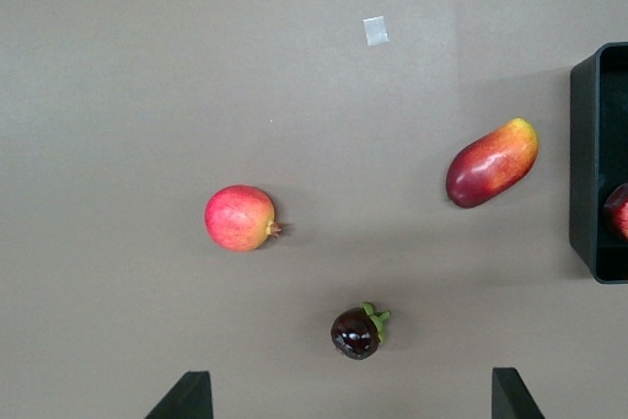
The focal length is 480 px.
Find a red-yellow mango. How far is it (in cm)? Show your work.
Pixel: (493, 161)
Endpoints: (446, 194), (537, 135)
Size in the image = sqrt((537 - 446)^2 + (194 - 135)^2) = 108 px
Real size ≈ 11.8 cm
Depth = focal length * real size / size in the image = 480 * 11.8 / 108 = 52.4 cm
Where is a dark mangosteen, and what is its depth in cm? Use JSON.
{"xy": [357, 332], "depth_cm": 55.6}
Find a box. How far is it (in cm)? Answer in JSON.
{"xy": [586, 171], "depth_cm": 50.3}
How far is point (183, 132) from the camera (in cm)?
57.8
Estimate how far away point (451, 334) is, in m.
0.607
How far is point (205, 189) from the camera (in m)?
0.589
